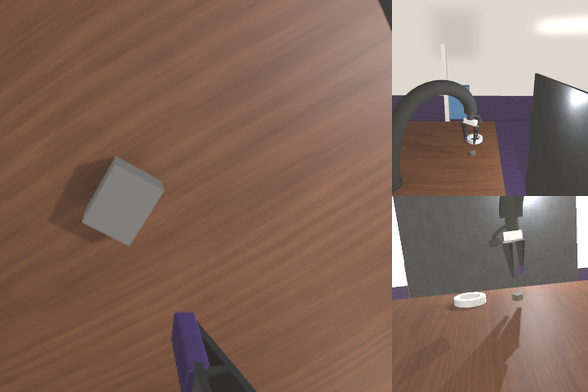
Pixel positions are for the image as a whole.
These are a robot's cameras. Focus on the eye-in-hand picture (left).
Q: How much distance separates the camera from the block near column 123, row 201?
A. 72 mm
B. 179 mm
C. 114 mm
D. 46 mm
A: B
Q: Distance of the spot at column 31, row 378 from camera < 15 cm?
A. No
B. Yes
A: A
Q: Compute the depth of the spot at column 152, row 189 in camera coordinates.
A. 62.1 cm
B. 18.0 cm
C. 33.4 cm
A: B
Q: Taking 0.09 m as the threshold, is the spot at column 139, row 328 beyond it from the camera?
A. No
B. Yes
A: B
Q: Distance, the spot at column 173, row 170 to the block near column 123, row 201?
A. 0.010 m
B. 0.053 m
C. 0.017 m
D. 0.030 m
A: D
